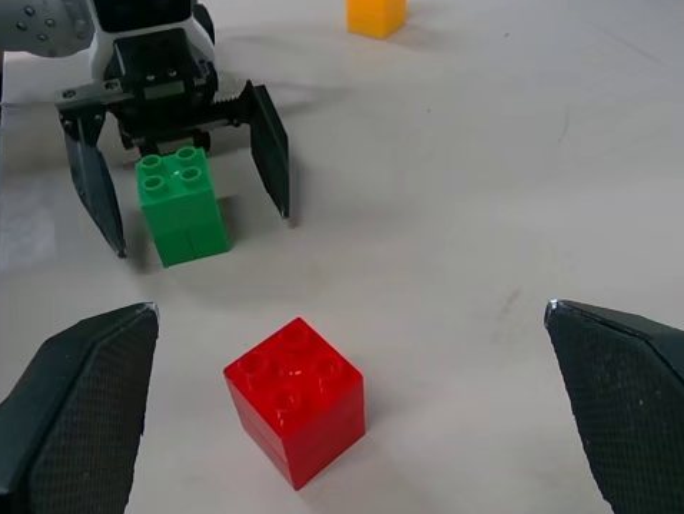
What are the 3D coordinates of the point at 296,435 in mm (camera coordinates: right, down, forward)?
(-12, 49, 154)

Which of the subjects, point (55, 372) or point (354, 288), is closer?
point (55, 372)

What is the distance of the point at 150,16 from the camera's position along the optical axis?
0.752ft

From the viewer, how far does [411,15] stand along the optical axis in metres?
0.42

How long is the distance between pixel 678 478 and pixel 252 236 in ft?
0.69

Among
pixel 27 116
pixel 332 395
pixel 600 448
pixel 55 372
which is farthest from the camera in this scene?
pixel 27 116

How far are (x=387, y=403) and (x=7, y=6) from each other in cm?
28.2

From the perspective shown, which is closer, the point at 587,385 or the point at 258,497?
the point at 587,385

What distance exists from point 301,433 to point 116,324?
8.6cm

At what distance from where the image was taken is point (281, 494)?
174mm

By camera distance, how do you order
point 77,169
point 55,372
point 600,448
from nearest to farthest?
point 55,372 → point 600,448 → point 77,169

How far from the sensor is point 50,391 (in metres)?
0.06

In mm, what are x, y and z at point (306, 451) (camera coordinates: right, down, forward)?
(-10, 57, 164)

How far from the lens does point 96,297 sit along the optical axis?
0.782 ft

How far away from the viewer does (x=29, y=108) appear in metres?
0.36

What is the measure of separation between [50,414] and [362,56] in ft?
1.15

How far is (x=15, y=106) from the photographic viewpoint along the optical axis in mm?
360

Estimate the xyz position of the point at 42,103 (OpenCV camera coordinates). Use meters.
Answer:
(-0.199, -0.102, 0.360)

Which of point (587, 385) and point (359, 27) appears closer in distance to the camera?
point (587, 385)

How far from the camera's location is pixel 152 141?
0.28 metres

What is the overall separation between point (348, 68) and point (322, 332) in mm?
210

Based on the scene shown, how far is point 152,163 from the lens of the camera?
9.51 inches

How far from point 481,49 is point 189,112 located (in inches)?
7.90
